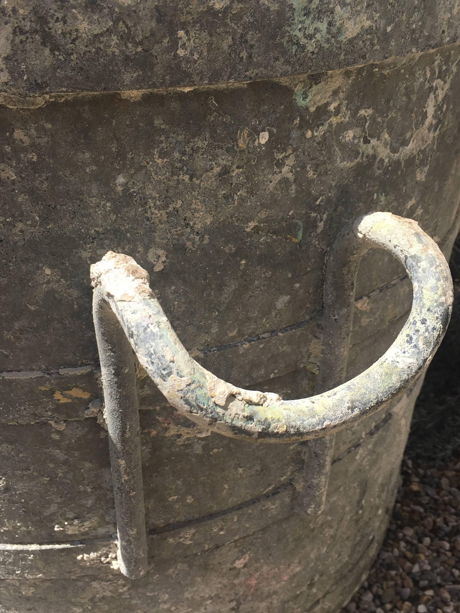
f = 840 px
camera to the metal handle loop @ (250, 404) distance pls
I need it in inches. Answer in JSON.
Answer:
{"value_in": 16.1}
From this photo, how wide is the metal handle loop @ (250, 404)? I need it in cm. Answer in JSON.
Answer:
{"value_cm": 19.0}
